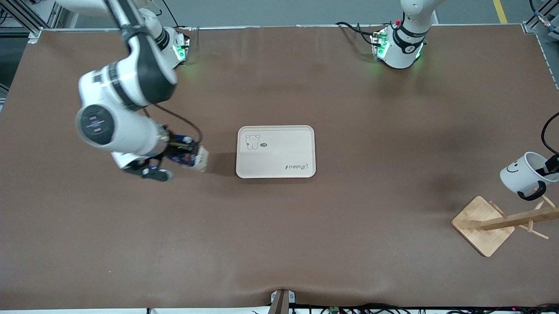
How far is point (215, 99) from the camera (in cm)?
123.8
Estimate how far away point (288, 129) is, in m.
1.165
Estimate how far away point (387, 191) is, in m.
1.073
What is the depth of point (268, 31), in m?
1.336
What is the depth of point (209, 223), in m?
1.051
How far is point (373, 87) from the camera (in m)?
1.237
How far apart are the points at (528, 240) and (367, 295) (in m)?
0.606
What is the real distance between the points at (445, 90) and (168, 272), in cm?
130.4
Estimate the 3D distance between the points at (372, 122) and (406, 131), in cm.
13.9
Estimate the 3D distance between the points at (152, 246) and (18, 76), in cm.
102.3
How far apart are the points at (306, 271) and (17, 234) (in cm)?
104.9
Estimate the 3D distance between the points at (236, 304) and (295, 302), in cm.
19.2
